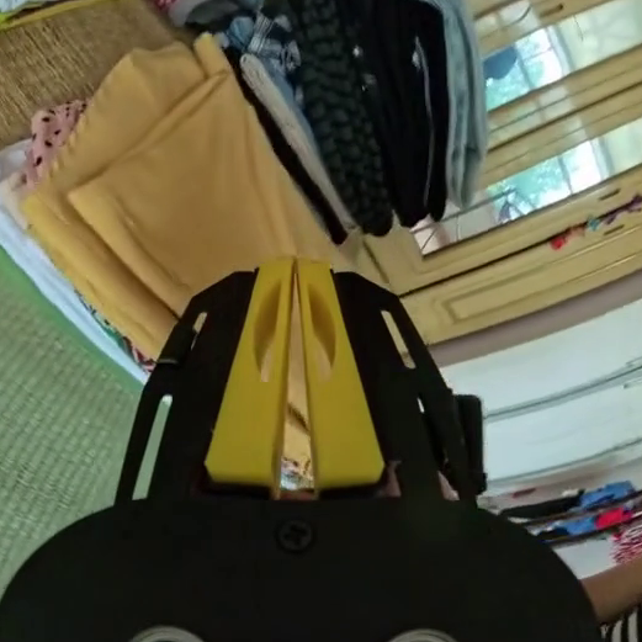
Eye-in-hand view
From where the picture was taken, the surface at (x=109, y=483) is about 8.1 inches away.
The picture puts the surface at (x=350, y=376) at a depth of 3.3 inches.
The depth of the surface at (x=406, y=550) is 2.0 inches.
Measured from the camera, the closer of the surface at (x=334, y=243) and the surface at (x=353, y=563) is the surface at (x=353, y=563).
